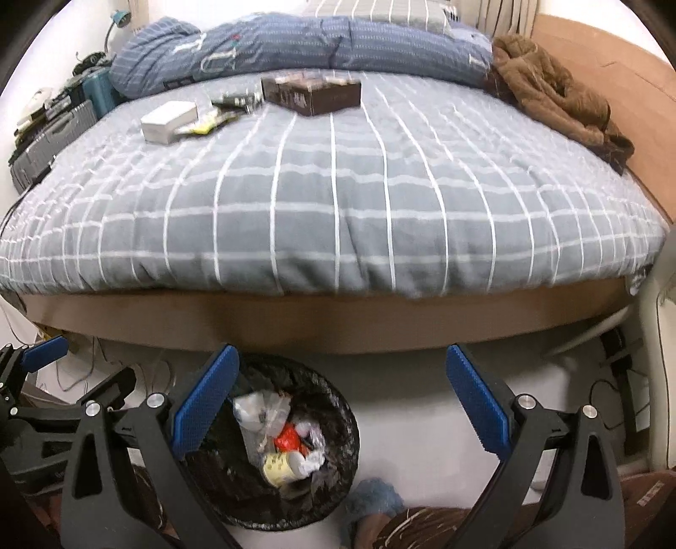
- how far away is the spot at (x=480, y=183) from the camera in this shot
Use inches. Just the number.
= 8.9
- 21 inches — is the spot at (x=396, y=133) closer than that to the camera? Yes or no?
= yes
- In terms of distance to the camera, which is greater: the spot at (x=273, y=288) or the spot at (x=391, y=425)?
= spot at (x=391, y=425)
